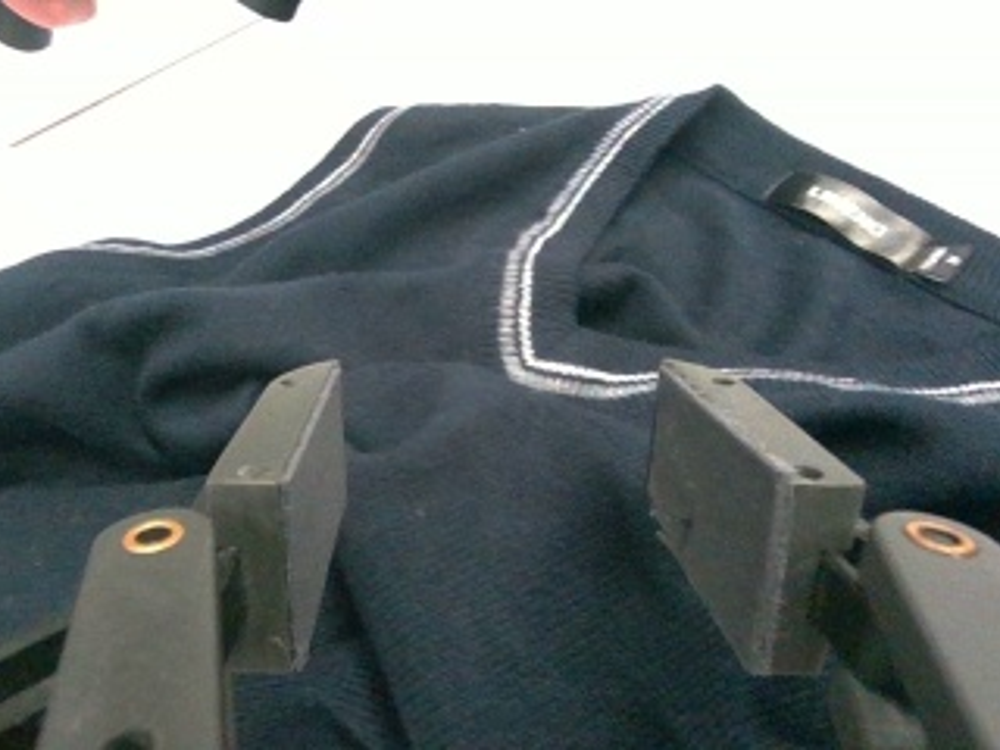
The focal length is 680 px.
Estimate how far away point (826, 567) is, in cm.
7.2
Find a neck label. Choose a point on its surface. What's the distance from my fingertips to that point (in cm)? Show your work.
Where the fingertips would meet: at (489, 413), depth ≈ 11.2 cm
Neck label: at (867, 226), depth ≈ 23.2 cm
Ahead = object depth - fingertip depth = 23.2 - 11.2 = 12.0 cm
Right of the fingertips ≈ 14.0 cm
Down from the fingertips ≈ -5.7 cm
Total distance = sqrt(ahead^2 + right^2 + down^2) = sqrt(12.0^2 + 14.0^2 + (-5.7)^2) = 19.3 cm
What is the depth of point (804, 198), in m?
0.243
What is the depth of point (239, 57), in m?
0.398
